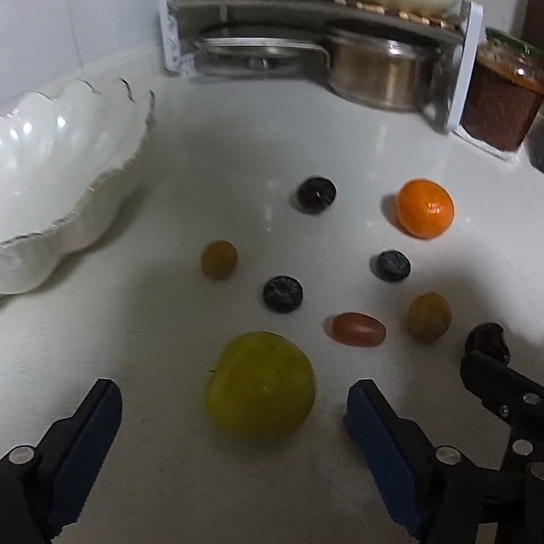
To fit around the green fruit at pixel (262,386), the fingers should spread 4.2 centimeters.
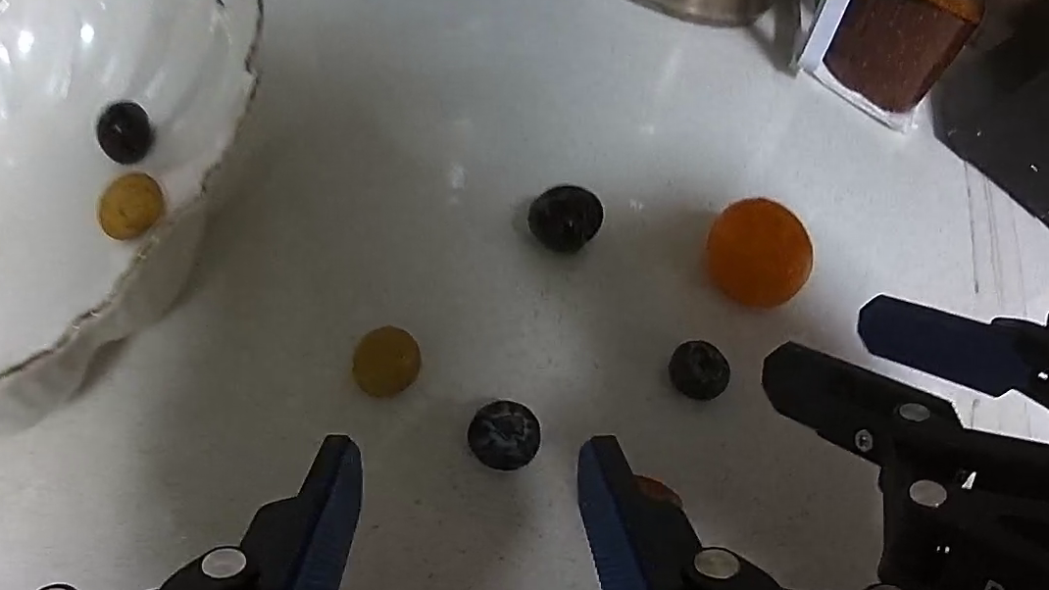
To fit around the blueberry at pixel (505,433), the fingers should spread 2.3 centimeters.
